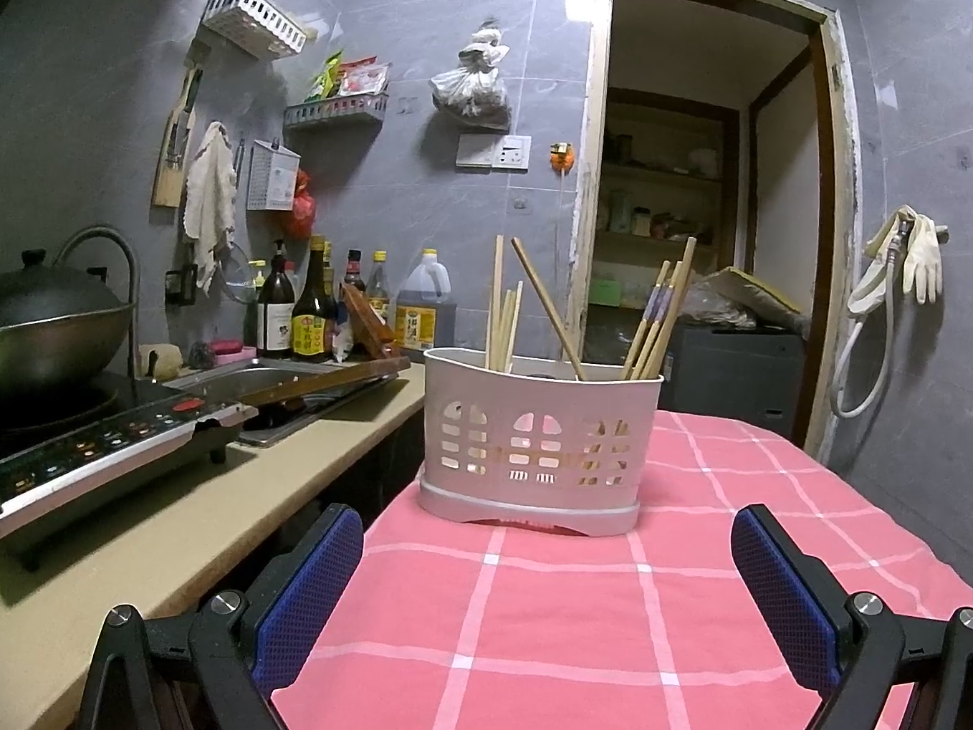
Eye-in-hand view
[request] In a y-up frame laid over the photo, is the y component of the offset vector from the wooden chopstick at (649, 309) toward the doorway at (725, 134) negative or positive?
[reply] positive
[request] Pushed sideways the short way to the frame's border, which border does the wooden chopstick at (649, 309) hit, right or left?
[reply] right
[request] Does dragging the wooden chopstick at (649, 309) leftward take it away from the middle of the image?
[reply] no
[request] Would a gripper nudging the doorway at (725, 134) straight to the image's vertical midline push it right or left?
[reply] left
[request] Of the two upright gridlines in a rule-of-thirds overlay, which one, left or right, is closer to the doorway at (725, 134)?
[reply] right
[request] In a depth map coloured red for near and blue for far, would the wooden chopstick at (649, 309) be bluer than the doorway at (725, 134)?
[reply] no
